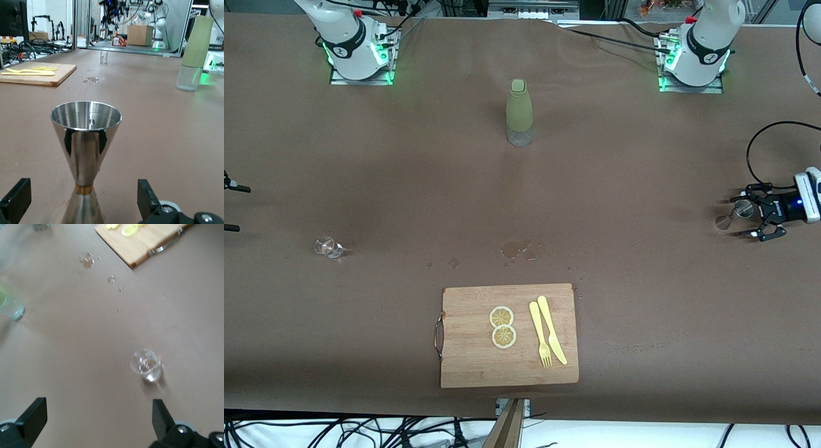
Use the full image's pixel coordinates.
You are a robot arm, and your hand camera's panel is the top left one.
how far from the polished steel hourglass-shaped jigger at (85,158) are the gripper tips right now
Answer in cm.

~5.8cm

